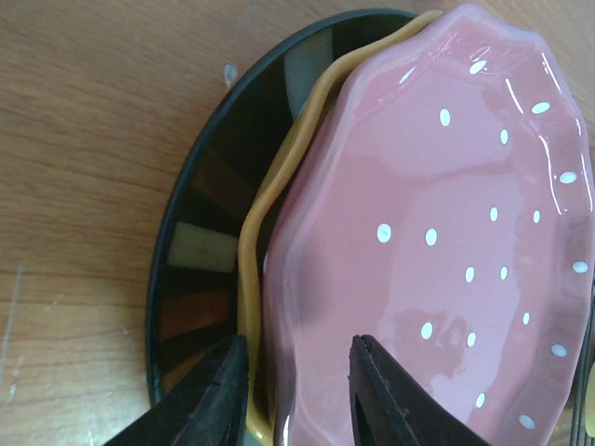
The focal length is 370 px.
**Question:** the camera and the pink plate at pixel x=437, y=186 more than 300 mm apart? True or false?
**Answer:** false

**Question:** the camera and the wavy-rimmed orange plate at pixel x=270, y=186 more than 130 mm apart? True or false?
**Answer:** false

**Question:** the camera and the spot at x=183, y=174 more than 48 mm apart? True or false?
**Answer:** true

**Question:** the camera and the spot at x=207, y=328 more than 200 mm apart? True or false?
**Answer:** false

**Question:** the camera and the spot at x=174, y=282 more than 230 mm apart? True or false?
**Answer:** false

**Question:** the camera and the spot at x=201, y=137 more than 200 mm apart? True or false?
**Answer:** false

